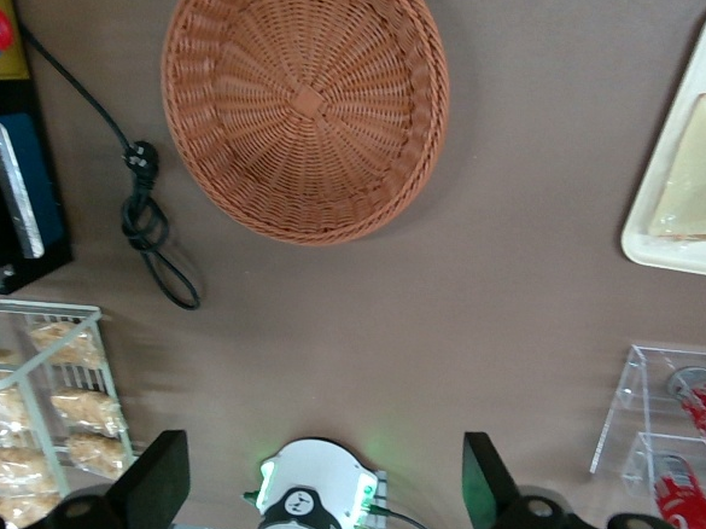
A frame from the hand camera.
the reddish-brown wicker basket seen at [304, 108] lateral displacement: 5 cm to the left
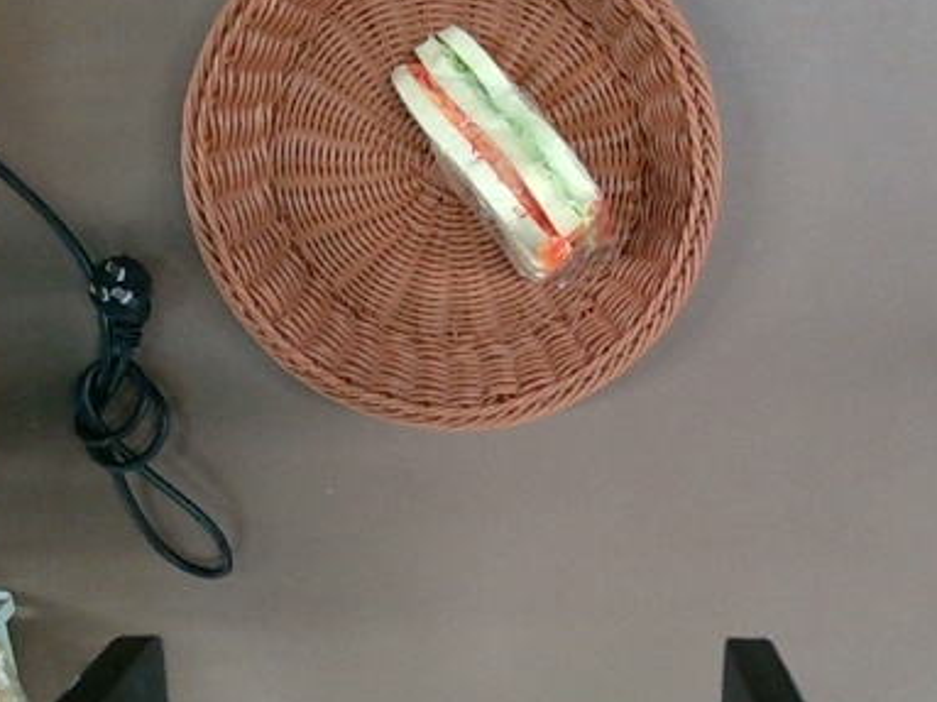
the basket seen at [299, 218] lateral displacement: 12 cm to the left
